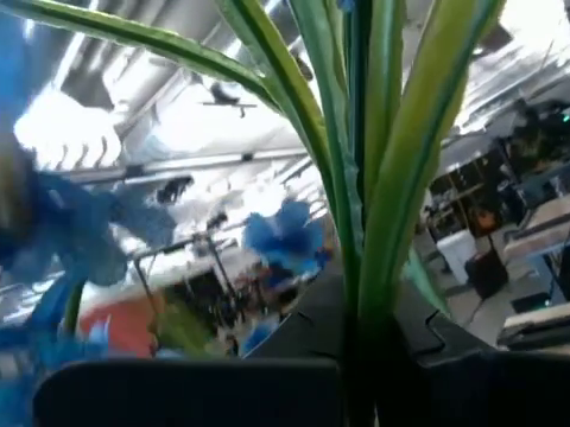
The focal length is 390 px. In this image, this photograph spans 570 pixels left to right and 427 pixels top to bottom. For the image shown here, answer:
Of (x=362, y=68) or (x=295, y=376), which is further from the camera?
(x=362, y=68)

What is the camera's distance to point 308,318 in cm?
7.1

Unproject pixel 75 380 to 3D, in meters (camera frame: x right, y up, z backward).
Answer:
(-0.019, -0.015, -0.036)

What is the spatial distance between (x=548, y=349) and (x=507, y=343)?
0.221 feet

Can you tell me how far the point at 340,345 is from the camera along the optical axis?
62 mm

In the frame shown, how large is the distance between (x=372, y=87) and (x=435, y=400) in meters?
0.059

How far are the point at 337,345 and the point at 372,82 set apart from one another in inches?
2.05

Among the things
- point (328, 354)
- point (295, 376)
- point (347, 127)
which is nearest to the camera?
point (295, 376)

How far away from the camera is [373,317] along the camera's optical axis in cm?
7.7

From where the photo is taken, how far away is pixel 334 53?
3.26 inches

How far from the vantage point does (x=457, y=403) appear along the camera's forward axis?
0.147 feet

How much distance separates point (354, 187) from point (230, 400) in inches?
2.24

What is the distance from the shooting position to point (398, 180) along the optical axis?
0.072 m

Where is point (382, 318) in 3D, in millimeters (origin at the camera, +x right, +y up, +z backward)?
(20, -21, -75)

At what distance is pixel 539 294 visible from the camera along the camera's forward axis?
1918 millimetres

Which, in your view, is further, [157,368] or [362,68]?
[362,68]

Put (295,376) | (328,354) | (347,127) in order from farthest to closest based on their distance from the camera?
(347,127) > (328,354) > (295,376)

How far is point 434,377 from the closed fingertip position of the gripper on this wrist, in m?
0.057

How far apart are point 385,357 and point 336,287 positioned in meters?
0.019

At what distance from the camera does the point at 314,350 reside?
0.060m

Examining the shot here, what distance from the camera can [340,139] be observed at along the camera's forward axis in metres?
0.084

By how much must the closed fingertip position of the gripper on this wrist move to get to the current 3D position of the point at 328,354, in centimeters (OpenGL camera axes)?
(-1.3, -0.2, 4.8)

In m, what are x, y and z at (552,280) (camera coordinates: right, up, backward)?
(1.089, -0.273, -1.460)
